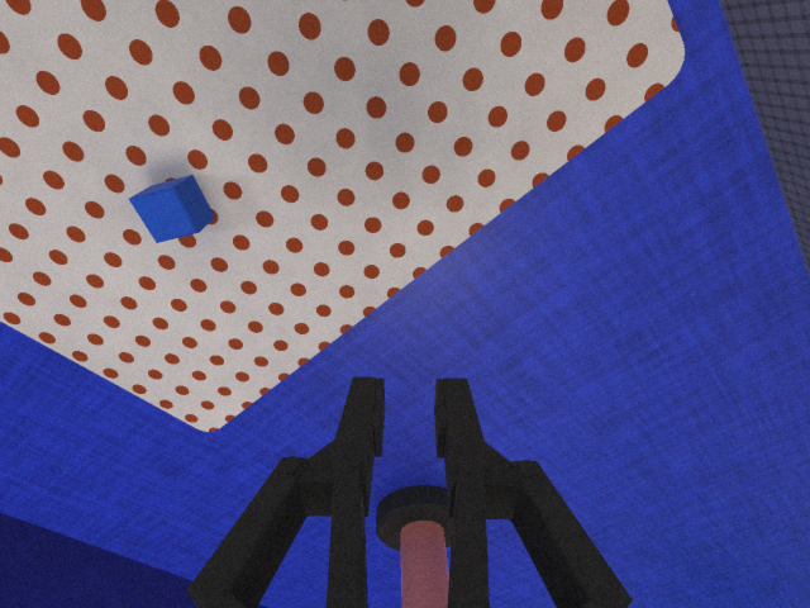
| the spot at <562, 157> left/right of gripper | right |
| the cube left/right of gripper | left |
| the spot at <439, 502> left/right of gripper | right |
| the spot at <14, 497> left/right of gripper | left |
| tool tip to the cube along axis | 3 inches |
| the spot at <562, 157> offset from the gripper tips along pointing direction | 5 inches |
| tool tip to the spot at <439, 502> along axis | 4 inches |
